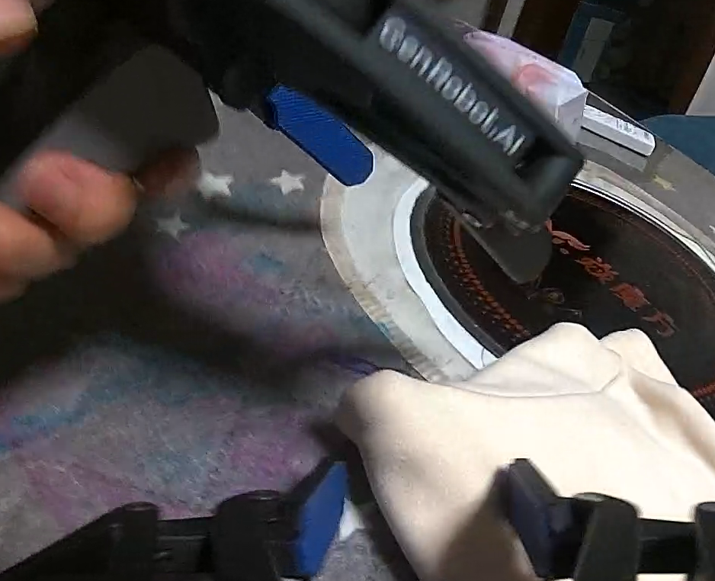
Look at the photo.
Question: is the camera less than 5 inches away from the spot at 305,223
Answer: No.

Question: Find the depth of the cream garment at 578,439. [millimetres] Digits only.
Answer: 159

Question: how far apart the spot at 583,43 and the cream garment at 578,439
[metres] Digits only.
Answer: 3.391

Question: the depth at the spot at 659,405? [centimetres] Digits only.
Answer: 20.3

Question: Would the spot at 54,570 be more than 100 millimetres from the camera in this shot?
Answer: No.

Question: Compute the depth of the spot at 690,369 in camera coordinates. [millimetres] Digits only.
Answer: 267

